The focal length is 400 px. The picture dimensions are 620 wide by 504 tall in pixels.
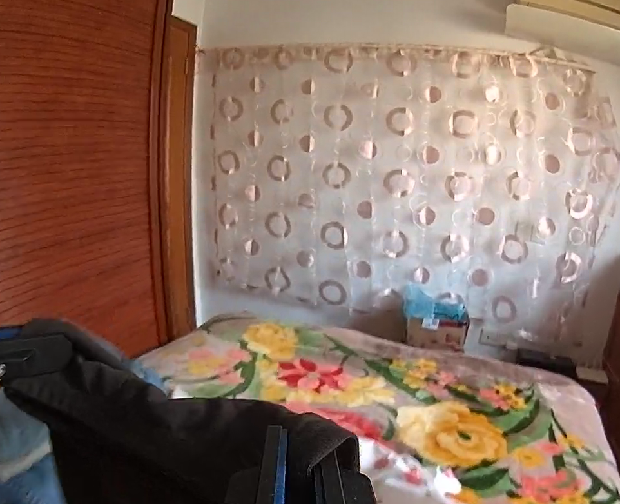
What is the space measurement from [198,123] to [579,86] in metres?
2.04

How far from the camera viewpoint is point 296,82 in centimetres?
205.4

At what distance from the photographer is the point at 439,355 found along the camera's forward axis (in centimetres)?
136.1

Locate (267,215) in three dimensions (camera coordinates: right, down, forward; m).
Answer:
(-0.225, -0.198, 2.219)

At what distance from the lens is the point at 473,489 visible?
0.72 meters

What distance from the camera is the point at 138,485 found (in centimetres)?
12.7

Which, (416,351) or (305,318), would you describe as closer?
(416,351)

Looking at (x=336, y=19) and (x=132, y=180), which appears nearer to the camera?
(x=132, y=180)

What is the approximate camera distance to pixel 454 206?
6.306 ft

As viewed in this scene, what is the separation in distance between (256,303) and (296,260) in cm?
36.5

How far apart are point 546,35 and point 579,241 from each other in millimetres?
1017

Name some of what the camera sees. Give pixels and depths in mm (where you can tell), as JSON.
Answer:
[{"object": "wooden wardrobe", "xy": [42, 156], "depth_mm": 850}, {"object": "pants", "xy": [171, 446]}]

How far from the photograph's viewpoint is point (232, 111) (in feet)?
7.16

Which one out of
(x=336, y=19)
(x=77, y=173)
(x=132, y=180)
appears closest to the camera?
(x=77, y=173)

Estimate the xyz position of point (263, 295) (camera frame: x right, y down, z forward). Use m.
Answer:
(-0.264, 0.242, 2.306)

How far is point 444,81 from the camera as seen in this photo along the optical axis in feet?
6.01

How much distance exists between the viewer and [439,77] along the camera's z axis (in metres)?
1.84

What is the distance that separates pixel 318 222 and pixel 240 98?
0.82 metres
